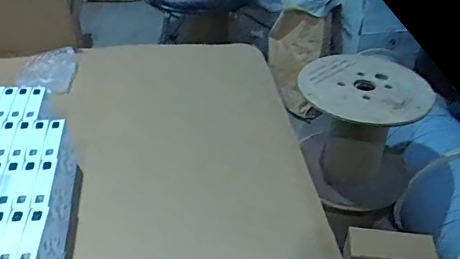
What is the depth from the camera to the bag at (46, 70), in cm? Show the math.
Edges: (17, 73), (75, 73)
Actual size across the line of sight: about 11.2 cm
Size in the image = 75 - 17 = 58 px
Focal length: about 470 px
Depth = focal length * actual size / size in the image = 470 * 11.2 / 58 = 90.8 cm
